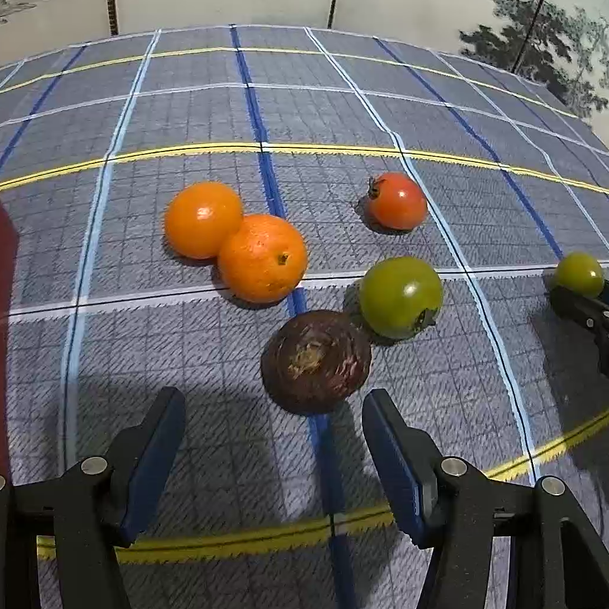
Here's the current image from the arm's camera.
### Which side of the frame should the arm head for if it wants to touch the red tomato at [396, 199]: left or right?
right

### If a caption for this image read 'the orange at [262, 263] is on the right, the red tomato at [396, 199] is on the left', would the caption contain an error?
yes

